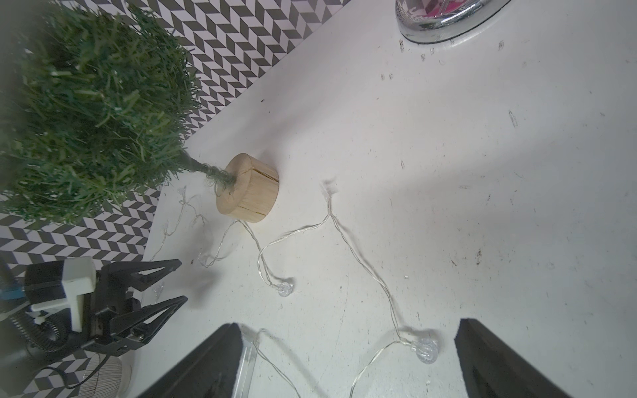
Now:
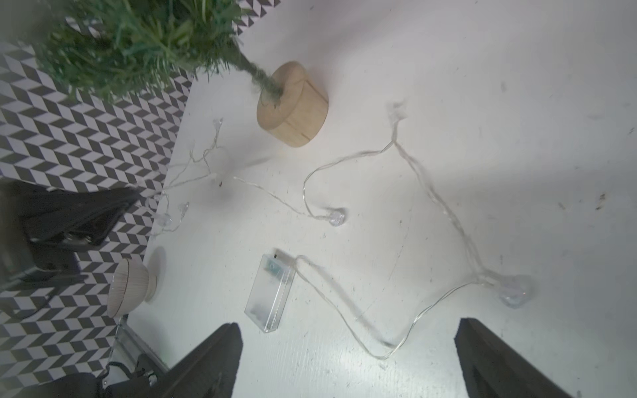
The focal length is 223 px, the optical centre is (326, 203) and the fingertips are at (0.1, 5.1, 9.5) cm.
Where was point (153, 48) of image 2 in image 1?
[100, 190]
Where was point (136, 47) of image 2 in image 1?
[84, 194]
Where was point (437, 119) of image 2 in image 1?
[360, 192]
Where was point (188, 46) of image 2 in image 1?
[132, 181]
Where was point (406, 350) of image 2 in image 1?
out of view
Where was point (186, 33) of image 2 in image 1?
[128, 175]
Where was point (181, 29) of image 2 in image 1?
[124, 173]
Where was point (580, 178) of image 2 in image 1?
[462, 238]
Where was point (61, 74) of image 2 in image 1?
[25, 213]
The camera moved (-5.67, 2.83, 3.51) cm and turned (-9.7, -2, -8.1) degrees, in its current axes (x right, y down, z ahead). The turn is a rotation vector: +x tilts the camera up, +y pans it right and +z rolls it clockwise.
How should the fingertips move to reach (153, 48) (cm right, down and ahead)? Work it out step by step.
In image 1: (100, 190)
Lens distortion: small, but non-square pixels can throw off triangulation
Depth by eye: about 16.2 cm
Right of the camera: about -12.6 cm
Down from the camera: about -10.6 cm
Offset = (right, down, depth) - fingertips = (-12.6, -10.6, 16.2) - (0.1, 5.1, 9.5) = (-12.7, -15.7, 6.7) cm
Would the fingertips close on that exact spot? no
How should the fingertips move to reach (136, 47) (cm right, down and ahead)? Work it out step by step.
In image 1: (84, 194)
Lens distortion: small, but non-square pixels can throw off triangulation
Depth by eye: about 16.4 cm
Right of the camera: about -14.0 cm
Down from the camera: about -10.7 cm
Offset = (right, down, depth) - fingertips = (-14.0, -10.7, 16.4) - (0.1, 5.1, 9.5) = (-14.1, -15.8, 6.9) cm
Would the fingertips close on that exact spot? no
